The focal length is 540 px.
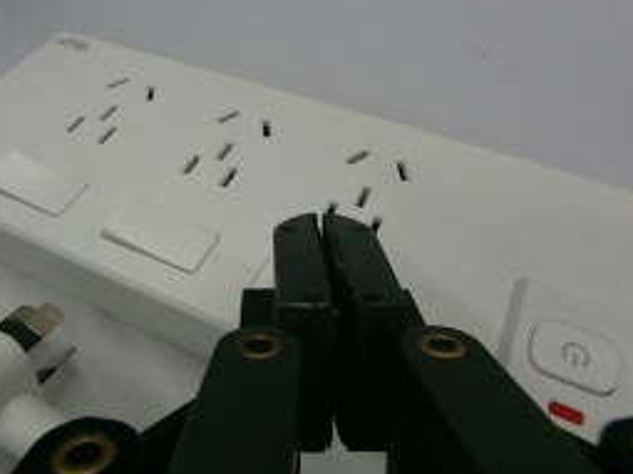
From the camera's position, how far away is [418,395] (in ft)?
0.20

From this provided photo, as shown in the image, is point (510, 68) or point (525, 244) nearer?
point (525, 244)

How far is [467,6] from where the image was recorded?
0.26 meters

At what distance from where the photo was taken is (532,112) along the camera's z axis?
212 millimetres

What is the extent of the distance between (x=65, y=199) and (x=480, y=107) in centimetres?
15.5

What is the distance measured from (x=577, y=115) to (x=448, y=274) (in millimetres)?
115

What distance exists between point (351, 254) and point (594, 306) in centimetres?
7.6

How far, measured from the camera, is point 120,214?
0.469 ft

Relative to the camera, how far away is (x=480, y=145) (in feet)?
0.66

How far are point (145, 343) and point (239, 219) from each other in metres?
0.04

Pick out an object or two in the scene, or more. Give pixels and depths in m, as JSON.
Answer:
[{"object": "round power button", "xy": [574, 351], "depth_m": 0.123}]

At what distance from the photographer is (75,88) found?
0.583ft

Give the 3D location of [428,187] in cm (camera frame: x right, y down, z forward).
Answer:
(3.1, -1.4, 15.3)

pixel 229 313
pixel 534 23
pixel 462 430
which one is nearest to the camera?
pixel 462 430

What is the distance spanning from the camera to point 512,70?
22.8cm

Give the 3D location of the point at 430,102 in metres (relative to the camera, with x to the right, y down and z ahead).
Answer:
(0.044, -0.053, 0.214)

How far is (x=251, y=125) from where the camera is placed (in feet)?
0.55

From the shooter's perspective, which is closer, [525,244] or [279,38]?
[525,244]
